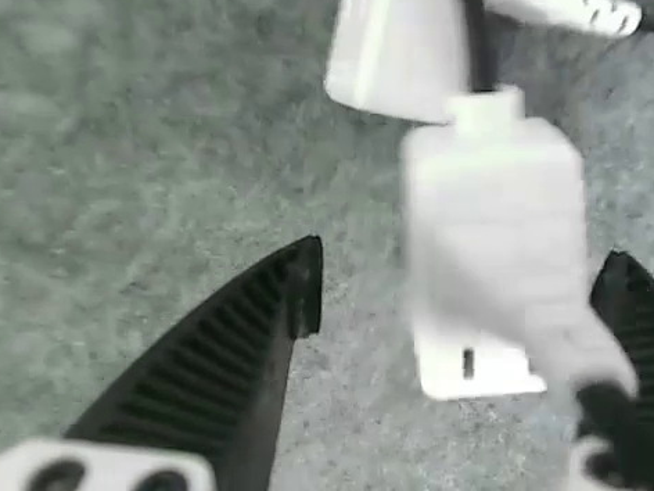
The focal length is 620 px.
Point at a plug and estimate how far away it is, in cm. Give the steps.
Pixel: (495, 189)
Opposite edges: (408, 268), (584, 237)
Size in pixels = sqrt((584 - 408)^2 + (268 - 237)^2) = 179 px
Physical size ≈ 3.2 cm
Depth = focal length * physical size / size in pixels = 620 * 3.2 / 179 = 11.1 cm
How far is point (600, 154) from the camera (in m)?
0.15
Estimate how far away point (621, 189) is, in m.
0.15
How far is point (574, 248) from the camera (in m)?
0.11
